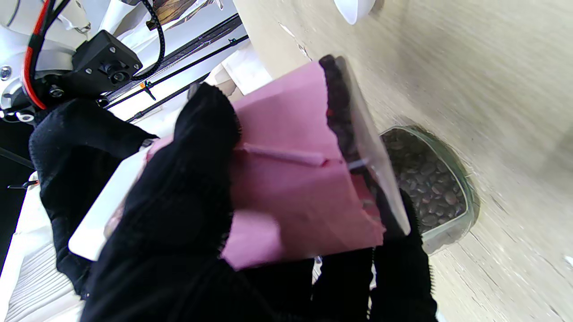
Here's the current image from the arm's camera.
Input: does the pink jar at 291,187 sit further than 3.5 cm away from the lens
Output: Yep
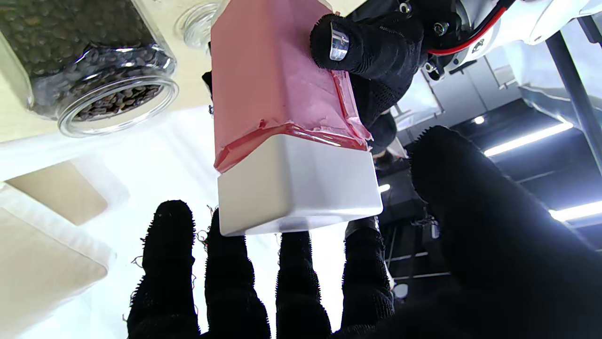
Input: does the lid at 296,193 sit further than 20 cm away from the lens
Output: Nope
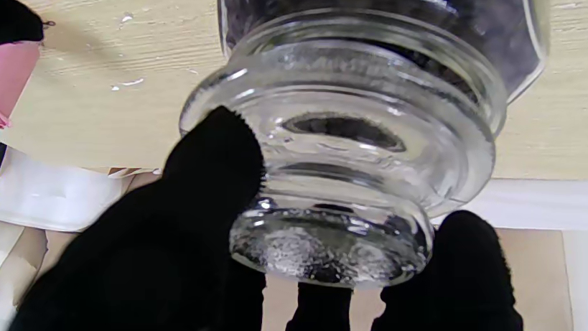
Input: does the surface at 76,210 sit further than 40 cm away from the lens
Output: Yep
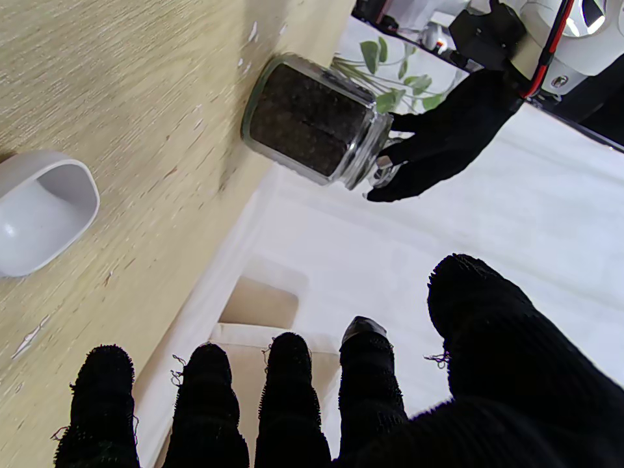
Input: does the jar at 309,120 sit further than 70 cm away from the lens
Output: Nope
